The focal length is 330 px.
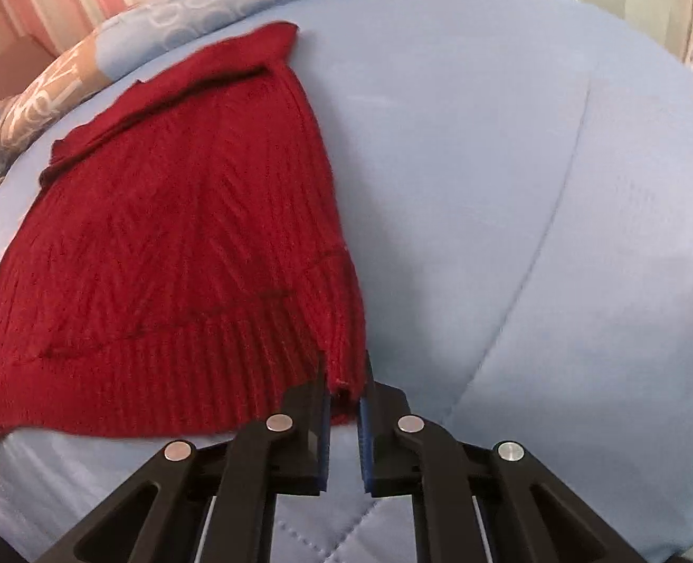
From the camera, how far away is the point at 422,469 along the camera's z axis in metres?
0.062

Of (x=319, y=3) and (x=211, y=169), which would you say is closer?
(x=211, y=169)

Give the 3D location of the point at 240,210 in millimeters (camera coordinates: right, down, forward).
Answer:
(-57, -39, 167)

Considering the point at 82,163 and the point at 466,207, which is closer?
the point at 466,207

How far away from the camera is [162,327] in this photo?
13.9 cm

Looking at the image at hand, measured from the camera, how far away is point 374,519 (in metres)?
0.100

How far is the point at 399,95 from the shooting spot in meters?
0.227

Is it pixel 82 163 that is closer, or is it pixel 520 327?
pixel 520 327

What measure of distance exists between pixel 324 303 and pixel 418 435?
6.6cm

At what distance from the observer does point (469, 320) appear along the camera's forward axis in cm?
12.8

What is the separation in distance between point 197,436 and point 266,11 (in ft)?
2.646

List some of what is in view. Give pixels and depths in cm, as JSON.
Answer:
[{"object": "quilt", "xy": [523, 207], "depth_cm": 15.1}]

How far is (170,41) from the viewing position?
0.547m

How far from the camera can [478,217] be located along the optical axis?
0.152m

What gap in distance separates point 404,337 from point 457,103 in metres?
0.188

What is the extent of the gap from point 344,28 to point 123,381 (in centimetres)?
47.7

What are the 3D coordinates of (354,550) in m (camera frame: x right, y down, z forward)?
(0.004, 0.104, 0.094)

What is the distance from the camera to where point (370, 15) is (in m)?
0.377
